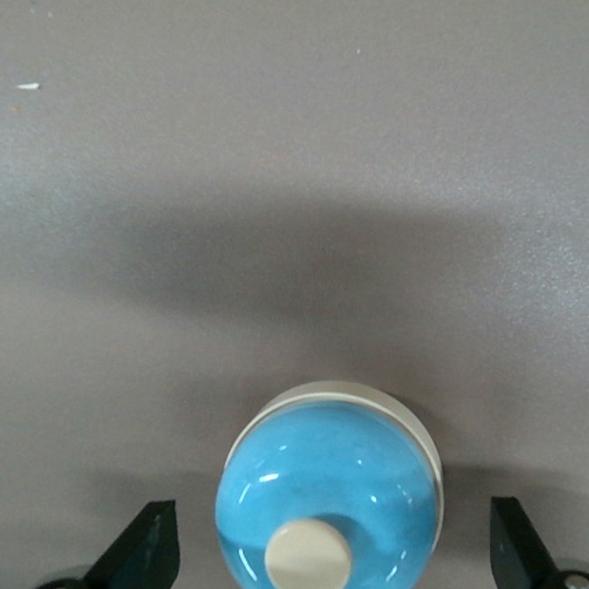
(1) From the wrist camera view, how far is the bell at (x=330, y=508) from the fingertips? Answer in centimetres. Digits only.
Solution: 4.6
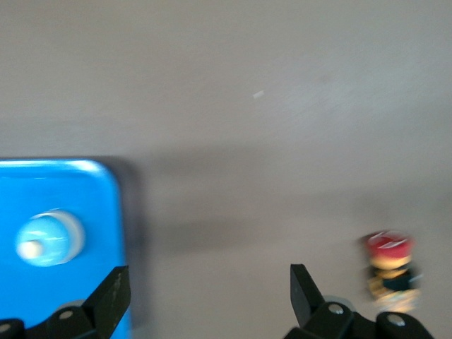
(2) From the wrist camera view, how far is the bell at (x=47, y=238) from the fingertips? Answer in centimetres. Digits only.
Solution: 23.3
